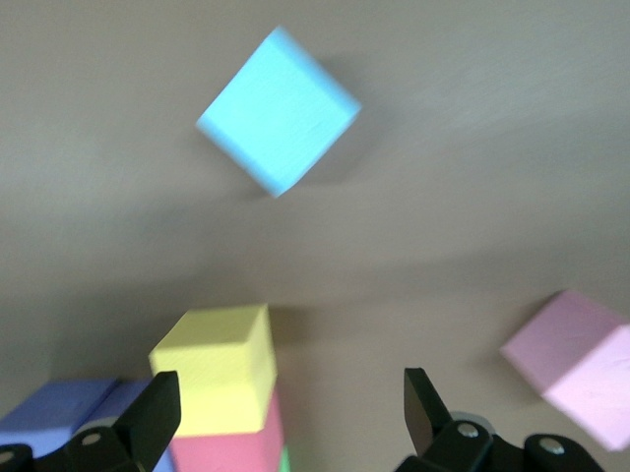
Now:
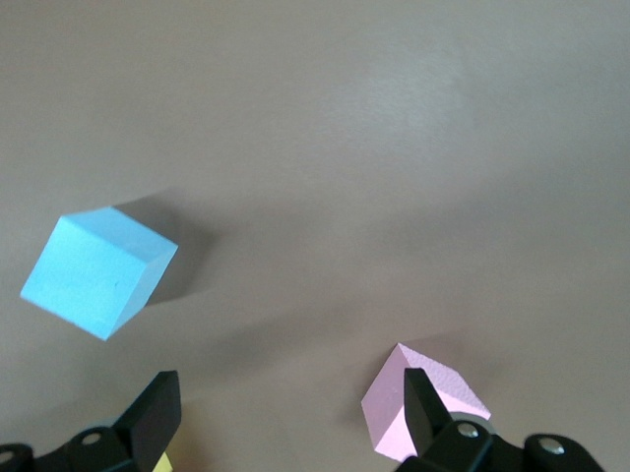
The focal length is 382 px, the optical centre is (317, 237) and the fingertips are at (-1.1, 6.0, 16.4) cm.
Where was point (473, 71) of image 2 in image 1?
out of view
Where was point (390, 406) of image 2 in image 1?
[566, 350]
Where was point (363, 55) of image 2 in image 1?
out of view
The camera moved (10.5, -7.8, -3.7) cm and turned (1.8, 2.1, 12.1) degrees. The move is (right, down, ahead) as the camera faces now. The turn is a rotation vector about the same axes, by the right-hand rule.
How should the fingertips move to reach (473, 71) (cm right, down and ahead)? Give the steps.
Match in image 1: out of view, so can't triangulate
Depth by eye: about 28.2 cm
Right of the camera: about 11.7 cm
Down from the camera: about -12.4 cm
From the fingertips = (right, down, depth) - fingertips = (11.7, -12.4, 28.2) - (-1.1, 6.0, 16.4) = (12.8, -18.4, 11.8) cm
Between the fingers? no
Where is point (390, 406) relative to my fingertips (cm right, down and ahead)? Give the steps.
Match in image 1: (566, 350)
Lens distortion: small
Without the rotation = (566, 350) rotated by (-1.8, -2.1, -12.1) degrees = (567, 308)
Disparity in x = 567 - 390 = 177 px
Pixels from centre = 567 - 317 = 250 px
Depth = (focal length * move right - pixels from centre * move ahead) / disparity = (382 * 10.5 - 250 * (-3.7)) / 177 = (4011 - (-925)) / 177 = 4936 / 177 = 27.9 cm
Right of the camera: about 5.4 cm
Down from the camera: about 12.5 cm
From the fingertips = (right, down, depth) - fingertips = (5.4, 12.5, 27.9) - (-1.1, 6.0, 16.4) = (6.5, 6.5, 11.5) cm
Between the fingers? no
